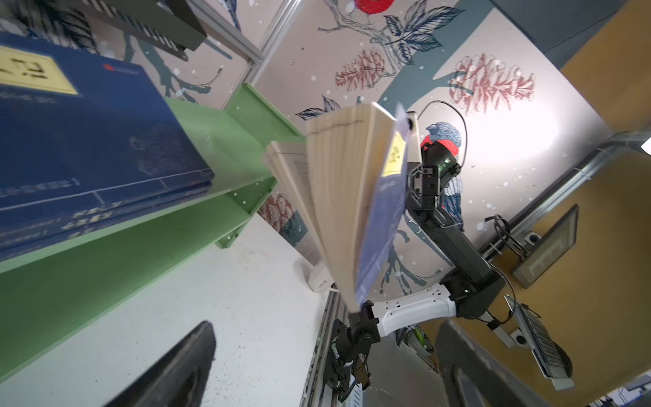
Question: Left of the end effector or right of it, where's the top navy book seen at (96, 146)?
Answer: Left.

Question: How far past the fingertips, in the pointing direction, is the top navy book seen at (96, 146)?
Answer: 10.3 centimeters.

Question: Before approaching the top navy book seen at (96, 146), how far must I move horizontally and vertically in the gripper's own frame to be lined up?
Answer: Left by 16.2 centimeters, up by 4.5 centimeters.

